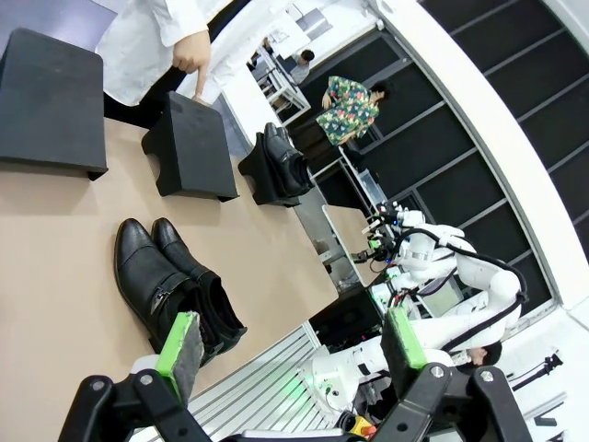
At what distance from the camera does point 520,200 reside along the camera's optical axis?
3476 mm

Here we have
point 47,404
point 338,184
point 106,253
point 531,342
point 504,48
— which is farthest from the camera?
point 338,184

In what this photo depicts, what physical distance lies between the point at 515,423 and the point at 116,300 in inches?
20.41

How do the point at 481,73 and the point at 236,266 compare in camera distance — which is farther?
the point at 481,73

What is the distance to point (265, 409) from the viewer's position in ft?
2.560

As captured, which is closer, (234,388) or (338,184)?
(234,388)

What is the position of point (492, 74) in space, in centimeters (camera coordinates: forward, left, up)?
(351.6, -260.7, 199.3)

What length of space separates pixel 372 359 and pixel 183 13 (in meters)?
1.055

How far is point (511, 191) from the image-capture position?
3580mm

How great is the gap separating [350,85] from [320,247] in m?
1.610

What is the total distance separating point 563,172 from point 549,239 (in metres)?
0.873

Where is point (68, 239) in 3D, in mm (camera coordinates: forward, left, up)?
(430, 345, -21)

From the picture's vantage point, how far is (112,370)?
38.7 cm

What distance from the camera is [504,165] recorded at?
355.9cm

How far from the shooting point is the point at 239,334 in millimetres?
525

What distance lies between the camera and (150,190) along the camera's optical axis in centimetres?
66.0

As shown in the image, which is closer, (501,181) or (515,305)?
(515,305)

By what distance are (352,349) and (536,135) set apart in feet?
13.098

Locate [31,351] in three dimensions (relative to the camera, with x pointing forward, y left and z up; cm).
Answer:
(29.8, 32.2, -15.4)

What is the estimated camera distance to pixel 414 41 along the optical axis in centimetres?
401.3

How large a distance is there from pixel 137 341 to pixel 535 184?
4.417m

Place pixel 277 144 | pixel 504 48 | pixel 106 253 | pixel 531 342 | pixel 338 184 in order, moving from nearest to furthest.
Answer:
1. pixel 106 253
2. pixel 277 144
3. pixel 531 342
4. pixel 504 48
5. pixel 338 184

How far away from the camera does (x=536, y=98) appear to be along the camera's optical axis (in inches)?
128.10
